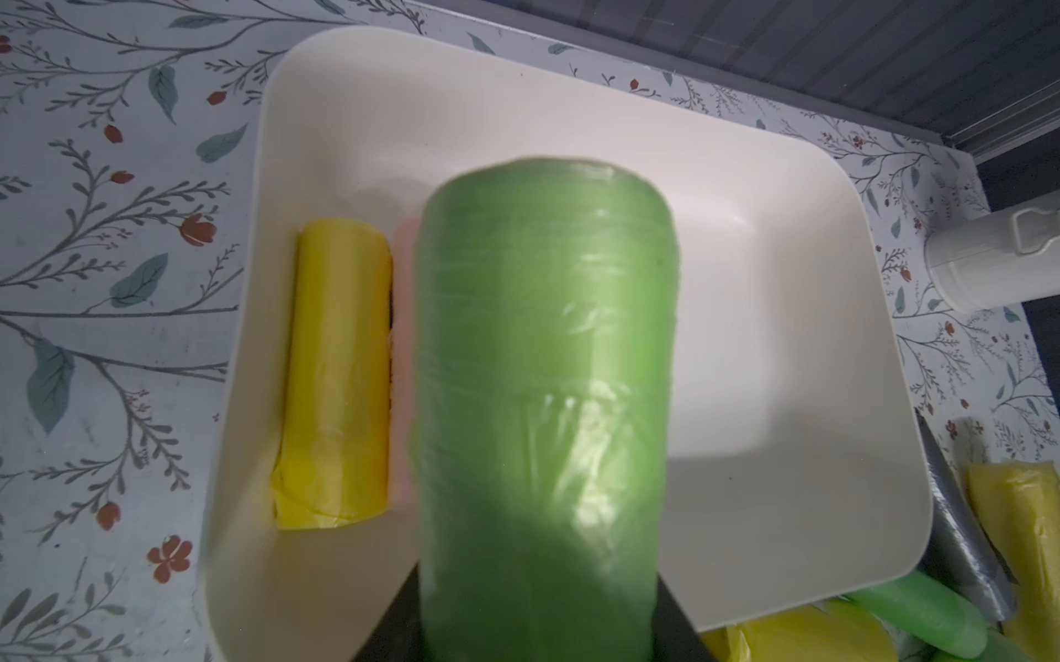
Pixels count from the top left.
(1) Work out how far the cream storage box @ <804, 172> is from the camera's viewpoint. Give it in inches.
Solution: Approx. 10.6 in
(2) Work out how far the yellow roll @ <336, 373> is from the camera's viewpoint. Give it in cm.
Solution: Approx. 16.2 cm
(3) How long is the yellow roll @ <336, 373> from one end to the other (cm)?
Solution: Approx. 12.7 cm
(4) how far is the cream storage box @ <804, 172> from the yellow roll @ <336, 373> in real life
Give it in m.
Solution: Approx. 0.327 m
